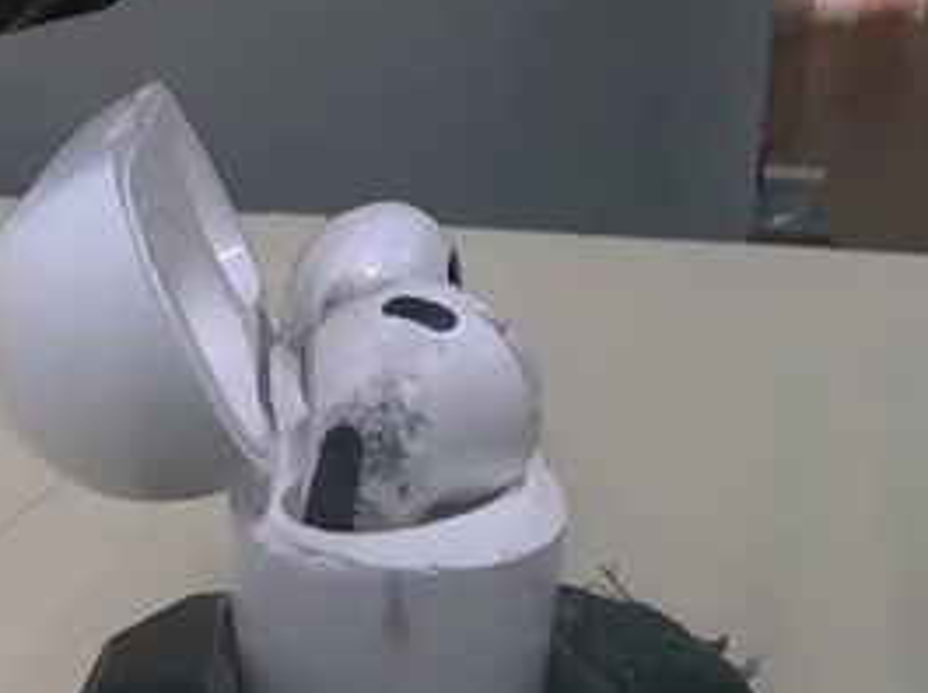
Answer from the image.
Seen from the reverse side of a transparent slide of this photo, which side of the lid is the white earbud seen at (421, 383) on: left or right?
Left.

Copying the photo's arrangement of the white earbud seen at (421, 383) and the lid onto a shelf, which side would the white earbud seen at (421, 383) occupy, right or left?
Right.

